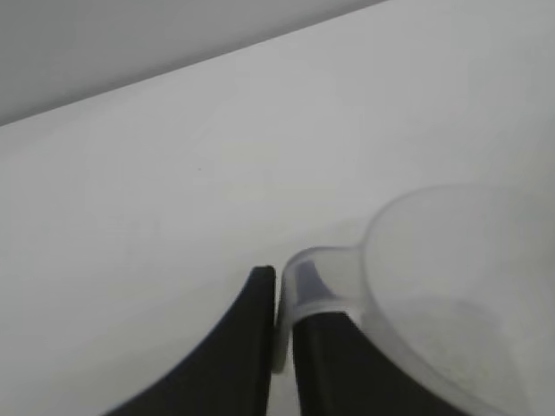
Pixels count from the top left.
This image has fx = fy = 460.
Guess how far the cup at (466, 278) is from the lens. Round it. 20 centimeters
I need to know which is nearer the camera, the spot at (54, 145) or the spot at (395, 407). The spot at (395, 407)
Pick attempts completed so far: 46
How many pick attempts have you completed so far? 46 pick attempts
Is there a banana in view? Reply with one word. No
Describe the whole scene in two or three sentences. Your dark gripper fingers reach in from the bottom edge, next to a whitish, rounded object with a part like a handle sticking out towards them. Behind it is a plain, pale surface, with a slanted edge and a greyer area at the upper left. The view is soft and blurry, with little else in it.
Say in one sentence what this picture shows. A blurry, pale, rounded object with a handle-like part sits by dark gripper fingers, against a plain light surface.
